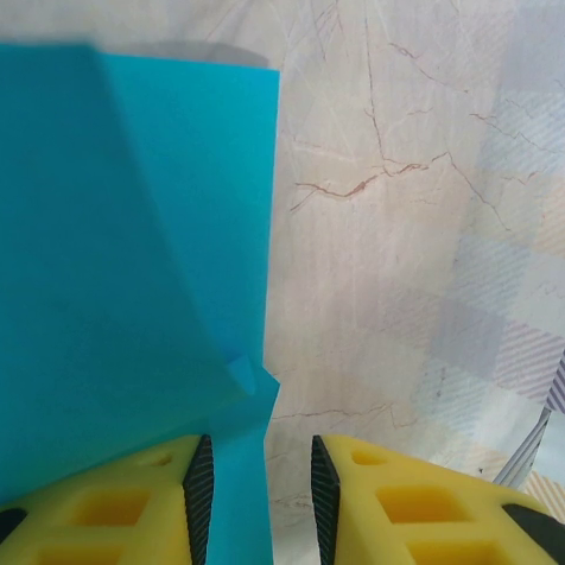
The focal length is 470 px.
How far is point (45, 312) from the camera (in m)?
0.061
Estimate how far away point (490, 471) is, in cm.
36.8
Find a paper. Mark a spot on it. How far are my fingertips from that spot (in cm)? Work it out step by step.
Where the fingertips would meet: at (260, 457), depth: about 9.3 cm
Paper: at (138, 306), depth: about 7.0 cm
Forward = object depth - fingertip depth = 7.0 - 9.3 = -2.3 cm
Right of the fingertips: about -1.9 cm
Down from the fingertips: about -3.1 cm
Straight-line distance = sqrt(forward^2 + right^2 + down^2) = sqrt((-2.3)^2 + (-1.9)^2 + (-3.1)^2) = 4.3 cm
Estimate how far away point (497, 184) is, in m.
0.178
